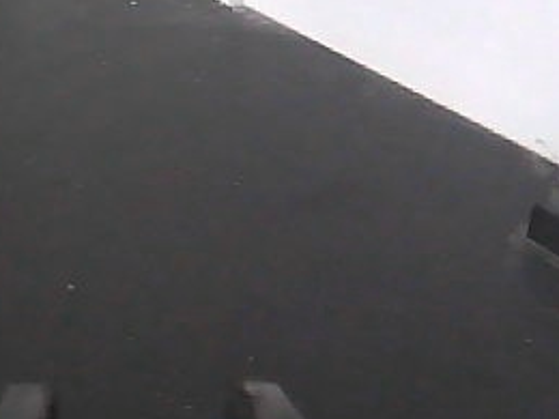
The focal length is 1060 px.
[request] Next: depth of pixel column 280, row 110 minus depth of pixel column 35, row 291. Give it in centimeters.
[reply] Approximately 22.1 centimeters.
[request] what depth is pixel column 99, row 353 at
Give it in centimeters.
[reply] Approximately 53.1 centimeters.
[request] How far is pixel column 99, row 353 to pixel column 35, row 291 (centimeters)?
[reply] Approximately 6.5 centimeters.
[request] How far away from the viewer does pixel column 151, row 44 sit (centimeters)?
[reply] Approximately 88.5 centimeters.
